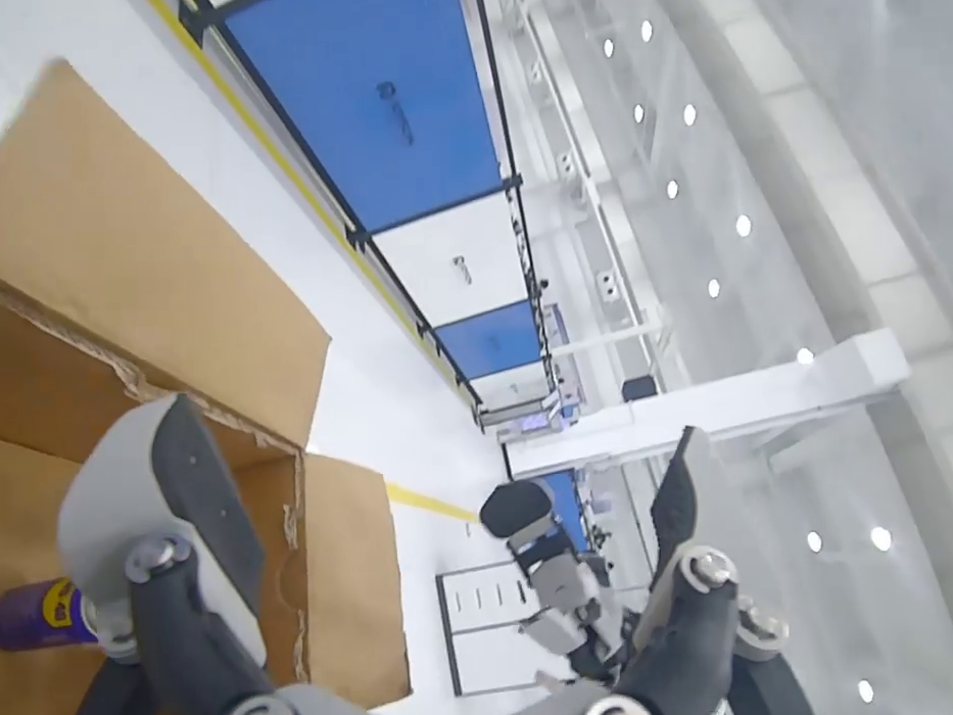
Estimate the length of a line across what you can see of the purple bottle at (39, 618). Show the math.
Real size: about 4.2 cm
Edge pixels: (36, 582), (43, 648)
Size in pixels = sqrt((43 - 36)^2 + (648 - 582)^2) = 66 px
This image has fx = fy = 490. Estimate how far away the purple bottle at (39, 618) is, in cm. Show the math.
Distance from the camera = focal length * real size / size in pixels = 490 * 4.2 / 66 = 31.2 cm
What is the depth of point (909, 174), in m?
4.569
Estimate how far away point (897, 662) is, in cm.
545.4
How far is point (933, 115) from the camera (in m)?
4.063
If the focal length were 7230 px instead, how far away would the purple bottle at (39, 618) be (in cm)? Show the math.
Distance from the camera = focal length * real size / size in pixels = 7230 * 4.2 / 66 = 460.1 cm
